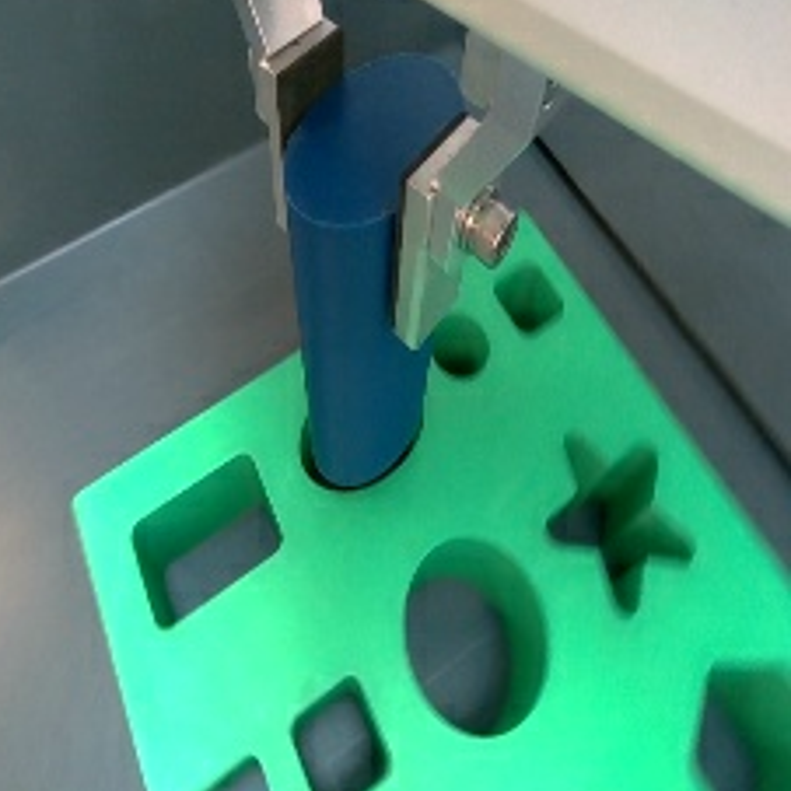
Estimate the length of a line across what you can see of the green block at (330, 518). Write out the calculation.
True span: about 26.6 cm
Edge pixels: (78, 518), (743, 518)
Span in the image = 743 - 78 = 665 px
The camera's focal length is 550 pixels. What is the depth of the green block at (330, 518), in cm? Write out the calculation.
Distance from the camera = focal length * true span / span in the image = 550 * 26.6 / 665 = 22.0 cm
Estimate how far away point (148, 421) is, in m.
0.287
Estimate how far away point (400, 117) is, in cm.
13.2
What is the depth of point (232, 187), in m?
0.349
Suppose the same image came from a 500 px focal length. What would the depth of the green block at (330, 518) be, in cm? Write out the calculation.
Distance from the camera = focal length * true span / span in the image = 500 * 26.6 / 665 = 20.0 cm
